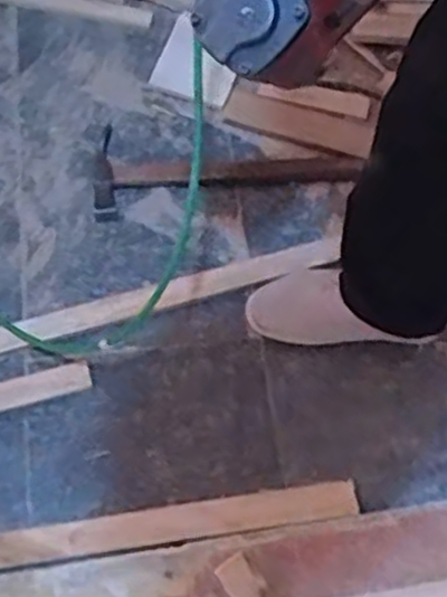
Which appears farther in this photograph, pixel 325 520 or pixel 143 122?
pixel 143 122

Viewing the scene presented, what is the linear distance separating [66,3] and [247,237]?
1.636 ft

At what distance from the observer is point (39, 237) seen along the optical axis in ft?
3.650

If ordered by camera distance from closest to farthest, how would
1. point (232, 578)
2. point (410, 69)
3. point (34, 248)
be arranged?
point (410, 69) < point (232, 578) < point (34, 248)

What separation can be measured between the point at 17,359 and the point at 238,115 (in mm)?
485

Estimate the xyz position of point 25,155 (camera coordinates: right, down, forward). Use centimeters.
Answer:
(-29.6, -21.3, 117.4)

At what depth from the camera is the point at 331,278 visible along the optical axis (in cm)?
104.0

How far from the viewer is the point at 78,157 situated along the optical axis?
1163 millimetres

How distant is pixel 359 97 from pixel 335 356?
425 millimetres

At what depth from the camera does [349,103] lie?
3.988ft

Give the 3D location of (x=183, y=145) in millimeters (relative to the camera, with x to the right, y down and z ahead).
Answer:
(-60, -230, 1188)

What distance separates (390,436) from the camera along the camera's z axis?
3.339ft

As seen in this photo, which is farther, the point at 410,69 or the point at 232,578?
the point at 232,578

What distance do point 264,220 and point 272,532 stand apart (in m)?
0.422

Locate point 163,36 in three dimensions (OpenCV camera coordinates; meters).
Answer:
(-0.095, -0.417, 1.240)

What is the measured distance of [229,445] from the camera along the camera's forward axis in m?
1.011

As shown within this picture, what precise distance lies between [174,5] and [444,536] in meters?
0.873

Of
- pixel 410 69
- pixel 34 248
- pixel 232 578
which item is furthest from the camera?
pixel 34 248

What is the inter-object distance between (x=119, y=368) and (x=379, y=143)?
47.6 cm

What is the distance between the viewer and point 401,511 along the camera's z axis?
98.0 cm

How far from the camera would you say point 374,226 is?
796 mm

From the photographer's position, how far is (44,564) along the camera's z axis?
0.938 meters

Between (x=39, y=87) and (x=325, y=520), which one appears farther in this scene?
(x=39, y=87)
